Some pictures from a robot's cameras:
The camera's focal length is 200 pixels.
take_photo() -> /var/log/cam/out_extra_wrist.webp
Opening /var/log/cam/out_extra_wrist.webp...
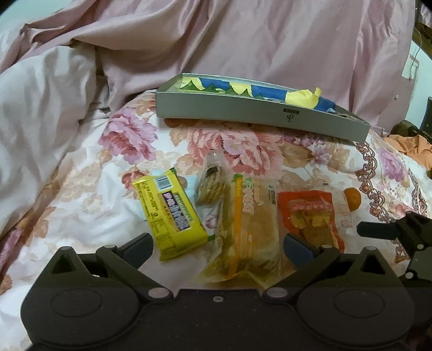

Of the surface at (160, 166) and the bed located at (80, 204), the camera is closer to the bed located at (80, 204).
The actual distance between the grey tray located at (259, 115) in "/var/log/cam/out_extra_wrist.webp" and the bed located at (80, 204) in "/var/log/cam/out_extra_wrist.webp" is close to 26.5 cm.
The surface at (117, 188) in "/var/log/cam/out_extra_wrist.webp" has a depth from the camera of 24.2 cm.
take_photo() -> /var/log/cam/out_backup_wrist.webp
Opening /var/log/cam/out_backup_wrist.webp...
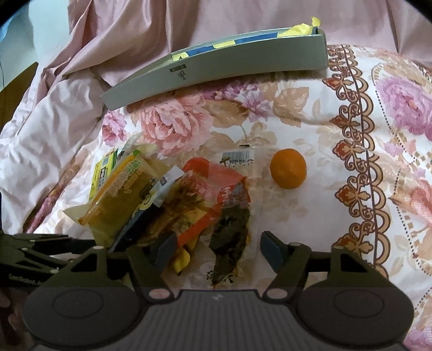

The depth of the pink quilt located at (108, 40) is 31.0 cm.
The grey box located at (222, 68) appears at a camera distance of 18.7 cm.
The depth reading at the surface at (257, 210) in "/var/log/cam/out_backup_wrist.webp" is 18.0 cm.
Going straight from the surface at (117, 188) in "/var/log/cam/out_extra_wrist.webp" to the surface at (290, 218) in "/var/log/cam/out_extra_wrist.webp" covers 22.1 cm.
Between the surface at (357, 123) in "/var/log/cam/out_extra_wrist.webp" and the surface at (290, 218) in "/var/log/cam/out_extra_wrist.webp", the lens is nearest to the surface at (290, 218) in "/var/log/cam/out_extra_wrist.webp".
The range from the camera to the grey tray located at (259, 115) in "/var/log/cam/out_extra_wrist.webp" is 25.3 cm.
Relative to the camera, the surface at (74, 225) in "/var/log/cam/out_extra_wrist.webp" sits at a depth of 18.9 cm.
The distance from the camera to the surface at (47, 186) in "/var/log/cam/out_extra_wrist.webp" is 19.8 cm.
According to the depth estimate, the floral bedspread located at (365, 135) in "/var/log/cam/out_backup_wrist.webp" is 16.5 cm from the camera.
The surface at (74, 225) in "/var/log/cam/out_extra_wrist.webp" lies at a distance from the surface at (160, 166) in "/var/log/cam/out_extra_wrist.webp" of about 14.9 cm.
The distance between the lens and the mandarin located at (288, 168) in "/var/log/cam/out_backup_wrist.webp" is 16.8 cm.
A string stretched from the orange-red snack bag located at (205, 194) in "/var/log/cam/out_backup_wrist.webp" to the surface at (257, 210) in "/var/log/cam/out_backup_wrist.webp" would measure 4.9 cm.
